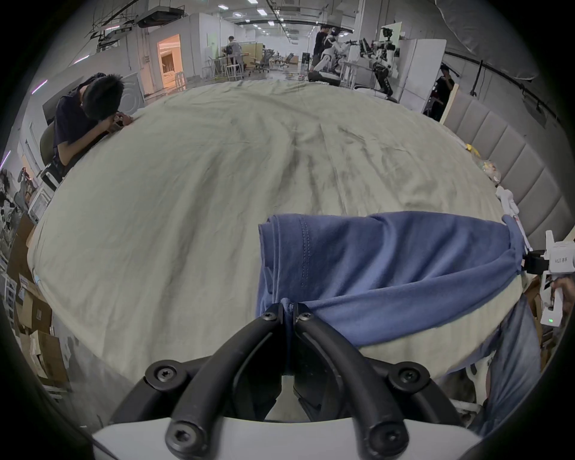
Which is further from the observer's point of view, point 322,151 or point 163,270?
point 322,151

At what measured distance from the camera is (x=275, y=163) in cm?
20.5

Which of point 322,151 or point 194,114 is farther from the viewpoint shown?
point 194,114

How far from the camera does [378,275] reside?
120 mm

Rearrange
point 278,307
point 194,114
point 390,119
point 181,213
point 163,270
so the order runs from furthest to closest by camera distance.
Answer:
point 390,119
point 194,114
point 181,213
point 163,270
point 278,307

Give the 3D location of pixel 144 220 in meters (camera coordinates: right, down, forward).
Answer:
(-0.162, -0.012, 0.149)

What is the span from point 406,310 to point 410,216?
0.09m

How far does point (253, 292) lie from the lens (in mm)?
125

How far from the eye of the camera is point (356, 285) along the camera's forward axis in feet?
0.40

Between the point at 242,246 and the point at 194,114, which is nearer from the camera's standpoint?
the point at 242,246

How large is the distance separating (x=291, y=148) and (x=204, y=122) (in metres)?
0.22

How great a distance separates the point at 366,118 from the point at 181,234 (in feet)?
1.65

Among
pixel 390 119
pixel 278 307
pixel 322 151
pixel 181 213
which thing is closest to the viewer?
pixel 278 307

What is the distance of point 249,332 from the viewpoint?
7.1 centimetres

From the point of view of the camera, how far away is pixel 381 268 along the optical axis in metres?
0.12

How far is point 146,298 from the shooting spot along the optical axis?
0.351 ft

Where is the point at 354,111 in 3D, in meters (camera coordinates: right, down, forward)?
(0.195, -0.350, 0.395)

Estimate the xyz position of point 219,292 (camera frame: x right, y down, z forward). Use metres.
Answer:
(-0.053, 0.049, 0.121)

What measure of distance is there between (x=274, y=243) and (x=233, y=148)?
7.12 inches

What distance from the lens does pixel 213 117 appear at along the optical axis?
30.3 cm

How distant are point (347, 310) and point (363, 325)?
0.02m

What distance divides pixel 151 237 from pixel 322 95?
2.169ft

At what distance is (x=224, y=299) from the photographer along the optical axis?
11.9 centimetres
